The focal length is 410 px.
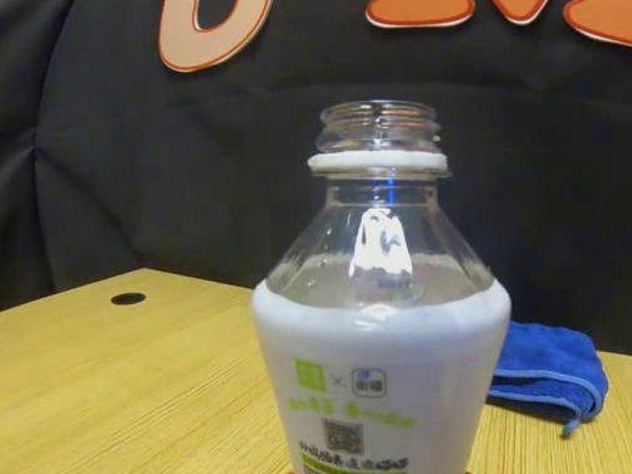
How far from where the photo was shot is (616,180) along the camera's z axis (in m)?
0.287

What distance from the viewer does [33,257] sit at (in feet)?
2.186

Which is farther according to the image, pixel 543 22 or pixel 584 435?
pixel 543 22

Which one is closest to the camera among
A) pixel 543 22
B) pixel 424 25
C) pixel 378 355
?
pixel 378 355

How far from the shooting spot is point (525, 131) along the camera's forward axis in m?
0.324

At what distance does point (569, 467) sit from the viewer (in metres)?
0.180

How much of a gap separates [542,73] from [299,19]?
278 millimetres

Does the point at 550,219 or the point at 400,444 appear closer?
the point at 400,444

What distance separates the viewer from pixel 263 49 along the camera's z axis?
452mm

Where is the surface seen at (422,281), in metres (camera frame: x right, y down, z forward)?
(0.019, 0.009, 0.070)

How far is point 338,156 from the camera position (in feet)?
0.257

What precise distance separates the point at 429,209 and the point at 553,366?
0.269 metres

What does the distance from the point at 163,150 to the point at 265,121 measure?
0.201 meters

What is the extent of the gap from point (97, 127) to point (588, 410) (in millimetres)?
767

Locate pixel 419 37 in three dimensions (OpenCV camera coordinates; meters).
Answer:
(0.092, -0.234, 0.352)

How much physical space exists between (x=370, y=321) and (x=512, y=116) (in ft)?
1.131

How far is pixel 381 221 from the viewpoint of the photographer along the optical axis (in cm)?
7.7

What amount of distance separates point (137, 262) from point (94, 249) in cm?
9.3

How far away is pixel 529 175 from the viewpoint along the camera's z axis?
0.332 m

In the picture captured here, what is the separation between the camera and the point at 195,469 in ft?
0.646

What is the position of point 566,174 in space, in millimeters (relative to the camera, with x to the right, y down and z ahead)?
(222, -75, 313)

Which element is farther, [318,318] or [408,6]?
[408,6]

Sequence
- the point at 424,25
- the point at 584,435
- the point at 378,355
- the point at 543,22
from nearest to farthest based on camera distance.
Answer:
the point at 378,355 → the point at 584,435 → the point at 543,22 → the point at 424,25
